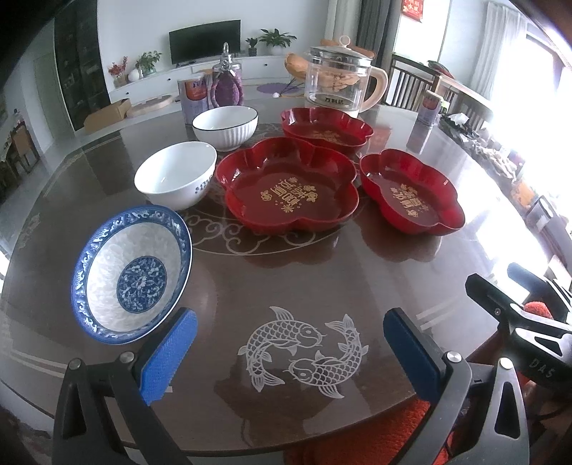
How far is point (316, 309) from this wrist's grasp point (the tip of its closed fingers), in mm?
84

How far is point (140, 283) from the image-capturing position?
0.641 ft

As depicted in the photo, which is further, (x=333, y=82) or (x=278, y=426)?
(x=333, y=82)

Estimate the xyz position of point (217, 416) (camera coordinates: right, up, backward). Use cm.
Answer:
(-6.2, -14.7, -14.0)

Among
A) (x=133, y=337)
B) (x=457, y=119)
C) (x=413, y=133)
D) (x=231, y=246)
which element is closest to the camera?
(x=133, y=337)

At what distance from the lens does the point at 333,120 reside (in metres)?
0.412

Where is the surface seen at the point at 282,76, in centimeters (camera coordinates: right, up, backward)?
(-8.3, 211.7, -216.1)

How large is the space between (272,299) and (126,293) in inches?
6.39

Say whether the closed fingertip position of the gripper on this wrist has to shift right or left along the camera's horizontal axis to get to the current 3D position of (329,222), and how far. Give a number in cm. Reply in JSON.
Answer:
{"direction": "right", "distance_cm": 4.1}

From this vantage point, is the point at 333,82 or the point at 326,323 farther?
the point at 333,82

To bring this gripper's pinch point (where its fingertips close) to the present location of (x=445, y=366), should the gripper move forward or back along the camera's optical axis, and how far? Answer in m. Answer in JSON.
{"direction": "back", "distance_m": 0.074}

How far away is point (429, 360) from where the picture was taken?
6.2 cm

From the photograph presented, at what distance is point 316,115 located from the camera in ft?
1.353

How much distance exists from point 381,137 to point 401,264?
1.133ft

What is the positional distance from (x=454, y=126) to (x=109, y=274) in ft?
3.876

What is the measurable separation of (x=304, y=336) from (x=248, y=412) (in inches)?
3.47

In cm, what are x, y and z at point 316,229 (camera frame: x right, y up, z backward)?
(2.9, 1.7, -23.8)

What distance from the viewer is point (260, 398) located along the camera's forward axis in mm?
154

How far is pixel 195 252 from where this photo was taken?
233 millimetres

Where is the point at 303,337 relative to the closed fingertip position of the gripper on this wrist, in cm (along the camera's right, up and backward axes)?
(1.3, -4.9, -5.9)

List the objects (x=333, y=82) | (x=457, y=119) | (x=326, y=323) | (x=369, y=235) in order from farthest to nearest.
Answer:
(x=457, y=119) > (x=333, y=82) > (x=369, y=235) > (x=326, y=323)

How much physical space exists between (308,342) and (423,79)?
2334 millimetres

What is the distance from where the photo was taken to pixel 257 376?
166mm

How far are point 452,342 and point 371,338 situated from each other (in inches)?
4.35

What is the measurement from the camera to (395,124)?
506 mm

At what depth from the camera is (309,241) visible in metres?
0.251

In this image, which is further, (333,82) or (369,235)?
(333,82)
